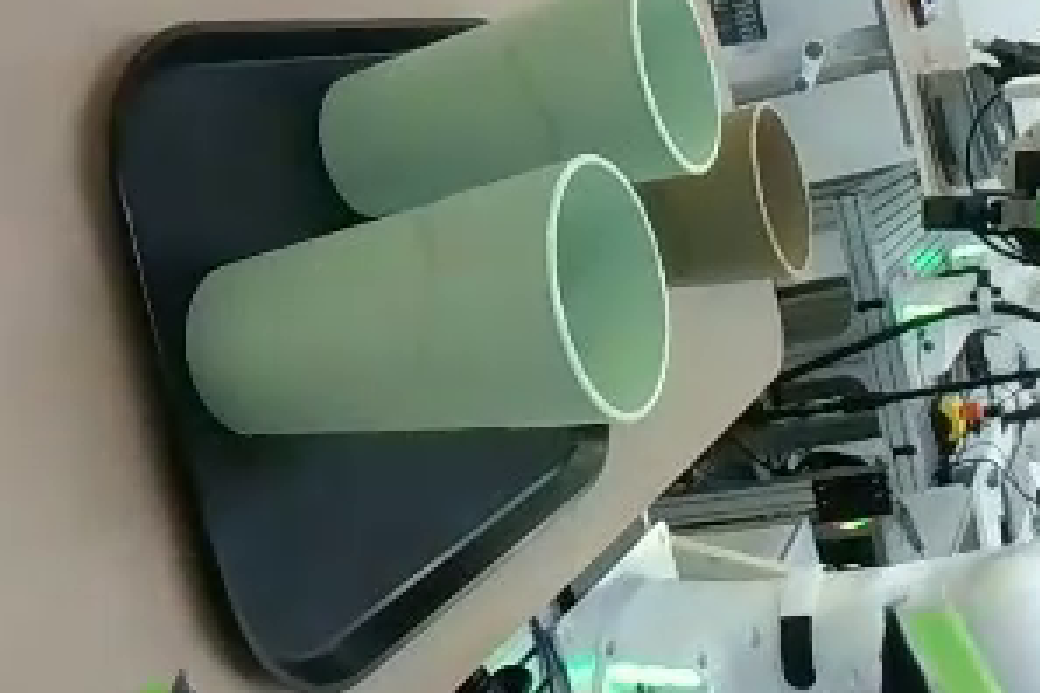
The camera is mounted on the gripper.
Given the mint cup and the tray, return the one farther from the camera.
The tray.
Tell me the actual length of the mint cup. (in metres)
0.168m.
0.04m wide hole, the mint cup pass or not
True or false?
False.
